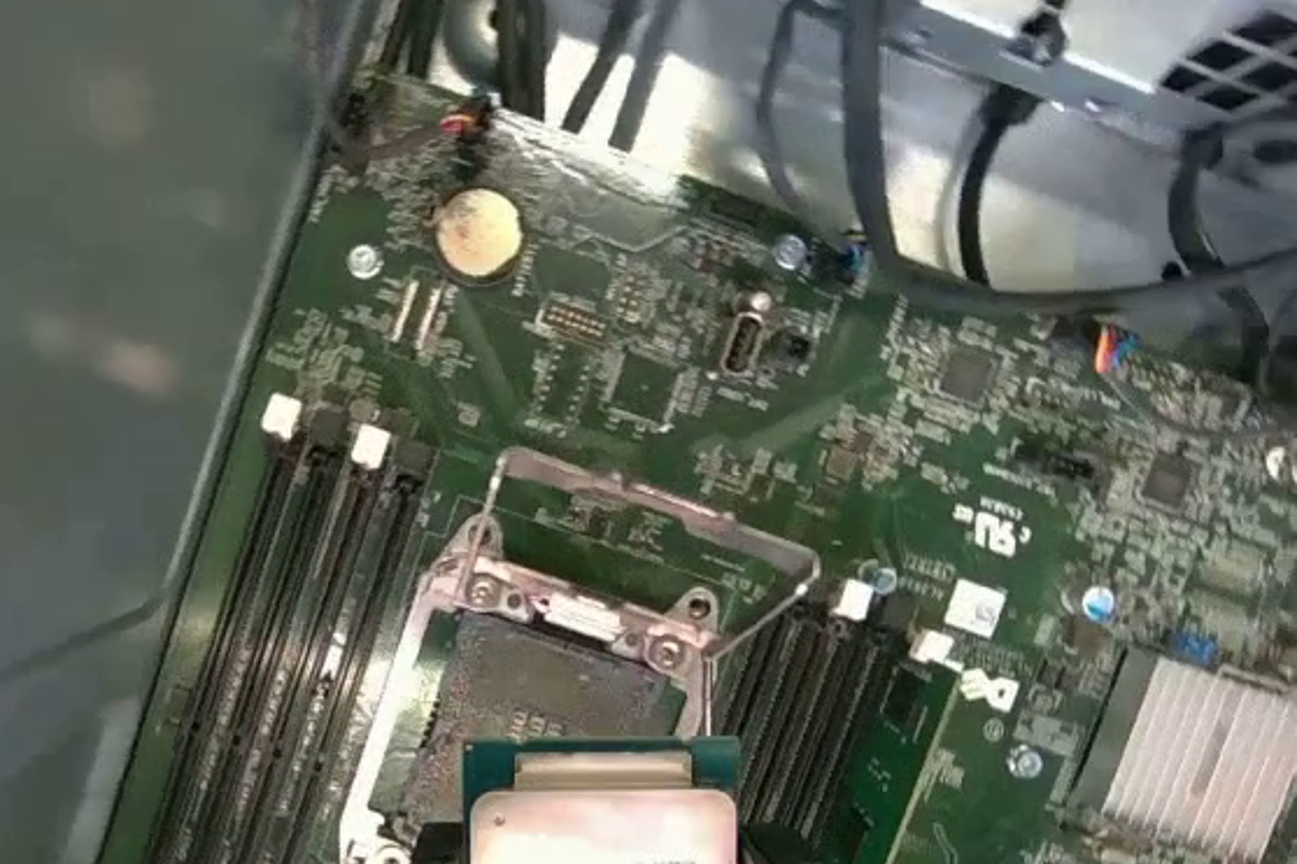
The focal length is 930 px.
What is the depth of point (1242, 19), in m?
0.20
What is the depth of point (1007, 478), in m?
0.23
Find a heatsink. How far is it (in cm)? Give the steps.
Location: (1191, 762)
Edge pixels: (1167, 840), (1222, 674)
Apparent size = √((1222 - 1167)² + (840 - 674)²) = 175 px
Actual size ≈ 4.3 cm
Depth = focal length × actual size / apparent size = 930 × 4.3 / 175 = 22.9 cm
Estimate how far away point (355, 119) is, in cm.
21.4
